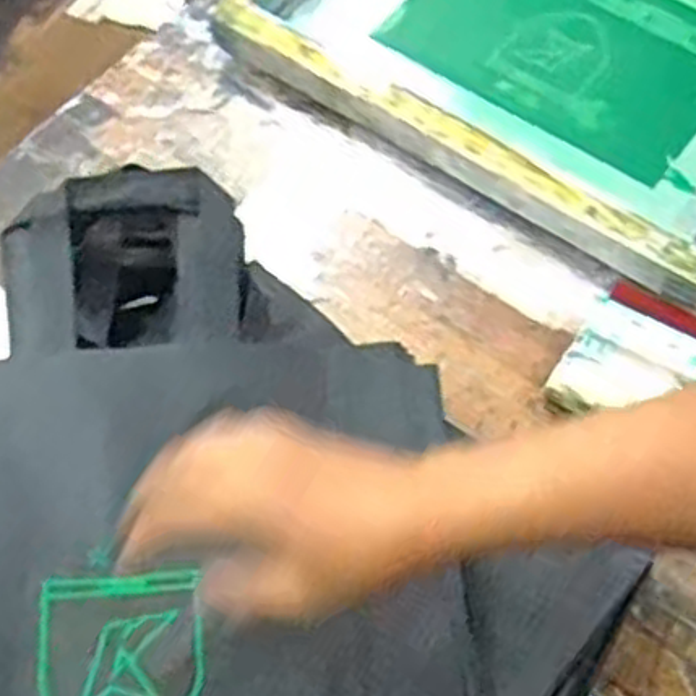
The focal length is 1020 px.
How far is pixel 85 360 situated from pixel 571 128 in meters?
0.467

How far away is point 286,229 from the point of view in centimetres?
84.8

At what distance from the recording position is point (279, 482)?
498mm

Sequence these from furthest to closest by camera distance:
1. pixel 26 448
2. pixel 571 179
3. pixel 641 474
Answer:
pixel 571 179 > pixel 26 448 > pixel 641 474

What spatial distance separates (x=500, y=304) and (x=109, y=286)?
30.7 centimetres

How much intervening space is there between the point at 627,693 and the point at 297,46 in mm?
591

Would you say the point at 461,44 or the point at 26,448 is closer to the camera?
the point at 26,448

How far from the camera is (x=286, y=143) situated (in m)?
0.904

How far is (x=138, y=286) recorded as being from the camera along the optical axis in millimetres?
698

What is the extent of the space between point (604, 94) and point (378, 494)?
1.795 ft

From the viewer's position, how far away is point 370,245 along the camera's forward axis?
833mm

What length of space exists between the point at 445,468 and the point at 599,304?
34.6cm

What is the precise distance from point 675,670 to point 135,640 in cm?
34.5

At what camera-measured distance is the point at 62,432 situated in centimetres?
66.2

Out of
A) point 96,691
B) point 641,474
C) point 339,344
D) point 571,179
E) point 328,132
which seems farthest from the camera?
point 328,132

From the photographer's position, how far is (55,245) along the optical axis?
2.247 ft

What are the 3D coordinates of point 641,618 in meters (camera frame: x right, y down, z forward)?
(0.197, 0.181, 0.677)

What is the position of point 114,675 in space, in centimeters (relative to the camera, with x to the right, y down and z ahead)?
(-13.2, 18.6, 58.7)

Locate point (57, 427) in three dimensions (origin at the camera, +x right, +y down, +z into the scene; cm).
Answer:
(-18.5, 5.1, 66.2)

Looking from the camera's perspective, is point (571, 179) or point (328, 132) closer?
point (571, 179)

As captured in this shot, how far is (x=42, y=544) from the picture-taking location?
0.627 metres

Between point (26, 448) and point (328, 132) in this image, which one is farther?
point (328, 132)

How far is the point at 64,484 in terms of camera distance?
0.648m
